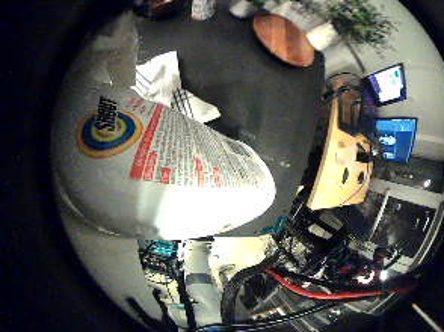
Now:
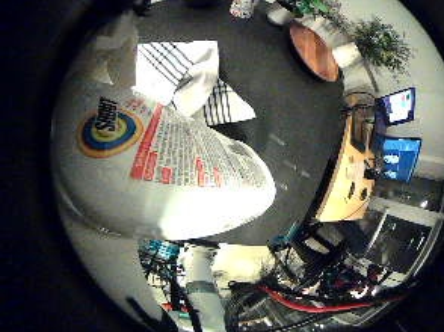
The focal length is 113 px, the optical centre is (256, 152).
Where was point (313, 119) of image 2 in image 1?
[288, 108]
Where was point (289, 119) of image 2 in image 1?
[260, 112]
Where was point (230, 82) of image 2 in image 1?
[194, 87]
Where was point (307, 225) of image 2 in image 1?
[307, 212]
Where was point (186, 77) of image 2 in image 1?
[149, 95]
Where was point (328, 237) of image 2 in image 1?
[332, 222]
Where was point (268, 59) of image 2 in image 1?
[233, 56]
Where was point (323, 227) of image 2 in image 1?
[325, 212]
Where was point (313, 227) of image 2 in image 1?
[315, 213]
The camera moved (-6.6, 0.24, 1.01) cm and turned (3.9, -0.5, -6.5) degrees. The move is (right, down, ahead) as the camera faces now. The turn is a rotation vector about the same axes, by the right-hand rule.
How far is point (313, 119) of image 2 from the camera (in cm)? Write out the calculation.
Match in image 1: (288, 108)
Lens distortion: too large to triangulate
Depth ≈ 34.4 cm
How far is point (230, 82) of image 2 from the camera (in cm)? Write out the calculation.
Match in image 1: (194, 87)
Lens distortion: too large to triangulate
Depth ≈ 22.9 cm
